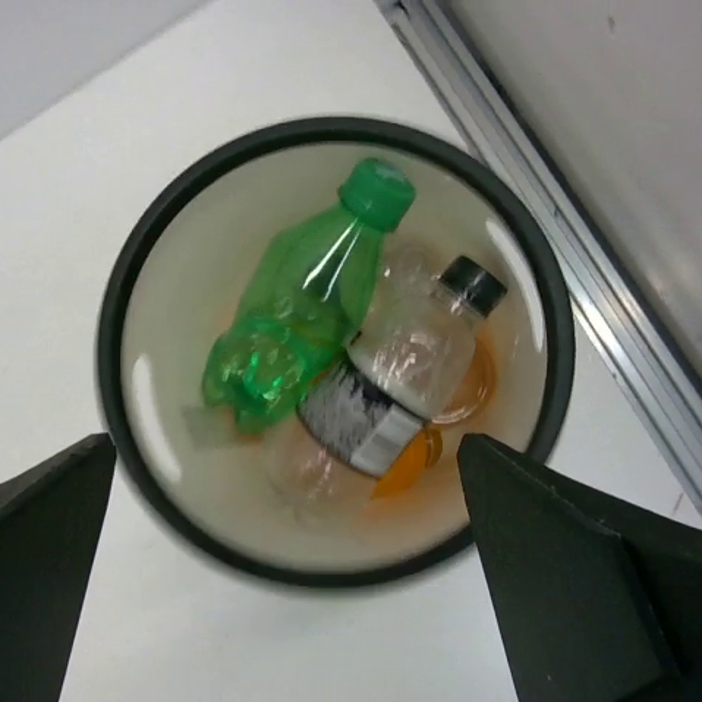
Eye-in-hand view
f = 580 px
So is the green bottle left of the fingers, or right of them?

right

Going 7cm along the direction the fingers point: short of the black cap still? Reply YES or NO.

YES

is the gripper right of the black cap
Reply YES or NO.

NO

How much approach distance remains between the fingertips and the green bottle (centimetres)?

~13.9cm

